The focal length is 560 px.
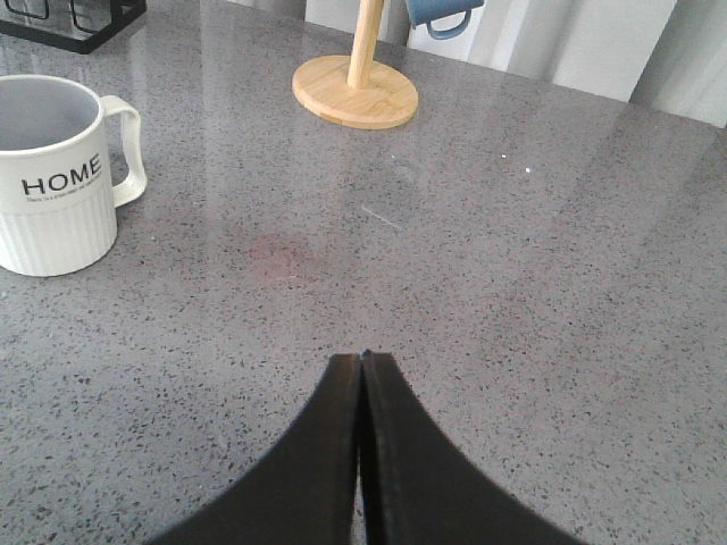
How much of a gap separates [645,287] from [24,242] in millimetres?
438

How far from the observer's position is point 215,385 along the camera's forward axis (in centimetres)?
31.9

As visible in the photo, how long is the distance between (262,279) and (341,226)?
0.084 meters

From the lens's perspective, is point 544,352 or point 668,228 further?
point 668,228

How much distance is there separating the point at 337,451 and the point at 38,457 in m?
0.260

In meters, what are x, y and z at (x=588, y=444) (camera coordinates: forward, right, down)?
(0.335, 0.136, 0.110)

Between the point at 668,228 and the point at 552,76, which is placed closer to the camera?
the point at 668,228

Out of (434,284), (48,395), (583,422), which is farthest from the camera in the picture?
(434,284)

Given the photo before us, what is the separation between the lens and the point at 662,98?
68.7 centimetres

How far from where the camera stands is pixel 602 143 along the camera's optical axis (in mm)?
601

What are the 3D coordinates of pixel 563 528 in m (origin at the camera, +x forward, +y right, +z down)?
(0.296, 0.107, 0.141)

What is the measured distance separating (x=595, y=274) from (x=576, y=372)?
0.356ft

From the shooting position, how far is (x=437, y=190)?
491mm

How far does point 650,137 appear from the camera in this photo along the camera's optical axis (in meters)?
0.629

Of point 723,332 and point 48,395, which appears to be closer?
point 48,395

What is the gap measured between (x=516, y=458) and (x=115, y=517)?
0.210 metres

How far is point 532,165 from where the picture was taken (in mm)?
547

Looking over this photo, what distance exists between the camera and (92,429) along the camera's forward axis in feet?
0.948

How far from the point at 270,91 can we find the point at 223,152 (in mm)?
117

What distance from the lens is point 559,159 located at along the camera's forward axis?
563 millimetres

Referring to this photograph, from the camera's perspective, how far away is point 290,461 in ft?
0.243

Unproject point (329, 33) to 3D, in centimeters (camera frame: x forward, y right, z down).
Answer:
(68.0, -3.6, -27.3)

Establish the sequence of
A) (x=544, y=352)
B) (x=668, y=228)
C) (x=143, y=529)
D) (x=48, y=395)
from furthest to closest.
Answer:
(x=668, y=228)
(x=544, y=352)
(x=48, y=395)
(x=143, y=529)
